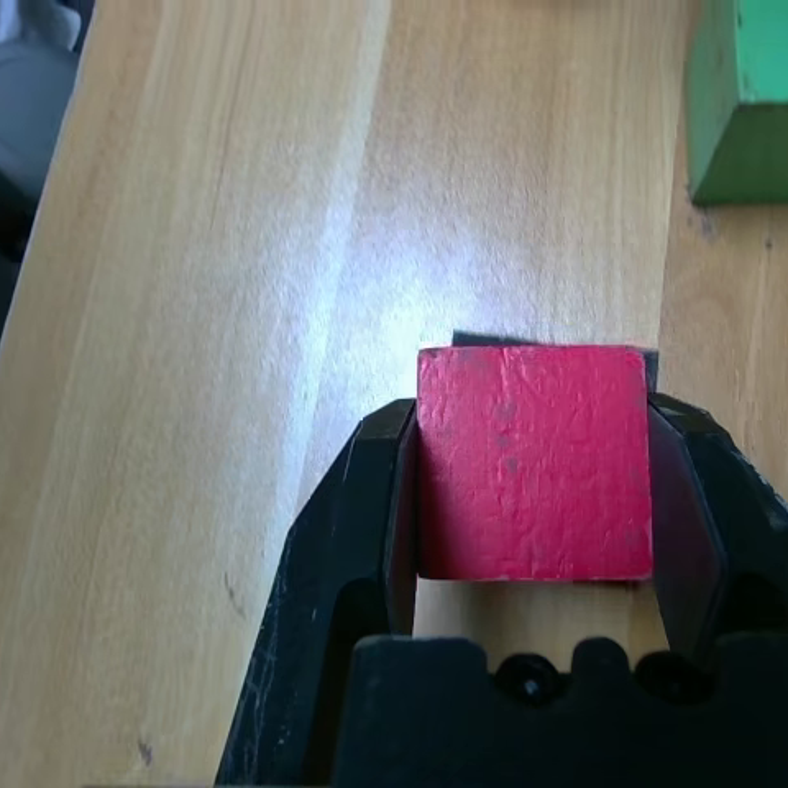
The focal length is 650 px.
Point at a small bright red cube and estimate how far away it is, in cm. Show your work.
Position in the image: (532, 462)
Opposite edges: (533, 346), (536, 577)
Size in the image = √((536 − 533)² + (577 − 346)²) = 231 px
Actual size ≈ 4.1 cm
Distance from the camera = focal length × actual size ÷ size in the image = 650 × 4.1 ÷ 231 = 11.5 cm
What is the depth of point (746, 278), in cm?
15.2
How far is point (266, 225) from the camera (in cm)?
16.8
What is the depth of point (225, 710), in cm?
14.3
